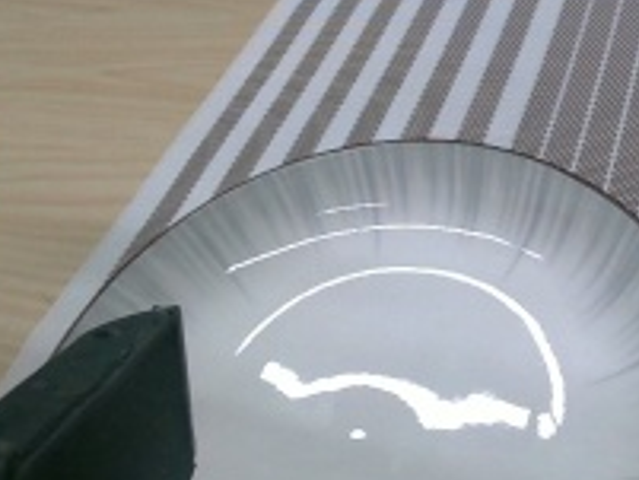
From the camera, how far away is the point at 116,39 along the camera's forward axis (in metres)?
0.402

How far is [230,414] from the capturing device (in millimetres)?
215

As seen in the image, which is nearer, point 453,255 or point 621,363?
point 621,363

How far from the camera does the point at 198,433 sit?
214 millimetres

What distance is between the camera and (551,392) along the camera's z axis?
0.177m

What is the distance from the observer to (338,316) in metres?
0.222

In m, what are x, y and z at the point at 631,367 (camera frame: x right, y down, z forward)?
(0.079, 0.032, 0.164)

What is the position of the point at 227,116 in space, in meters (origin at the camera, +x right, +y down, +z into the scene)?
(-0.039, -0.054, 0.321)

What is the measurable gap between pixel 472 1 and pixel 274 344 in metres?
0.193

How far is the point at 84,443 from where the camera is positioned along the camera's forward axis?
6.9 centimetres

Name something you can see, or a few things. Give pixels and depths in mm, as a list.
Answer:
- plate [424,433]: 189 mm

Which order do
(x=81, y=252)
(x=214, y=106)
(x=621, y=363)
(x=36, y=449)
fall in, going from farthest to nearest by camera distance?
(x=214, y=106), (x=81, y=252), (x=621, y=363), (x=36, y=449)

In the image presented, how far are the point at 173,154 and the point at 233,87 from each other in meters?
0.046

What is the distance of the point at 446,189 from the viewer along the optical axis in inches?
8.47

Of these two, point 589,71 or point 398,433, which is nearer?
point 398,433

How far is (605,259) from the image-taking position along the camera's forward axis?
17.8cm

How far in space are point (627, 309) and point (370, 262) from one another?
0.084 m

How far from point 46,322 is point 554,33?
9.11 inches
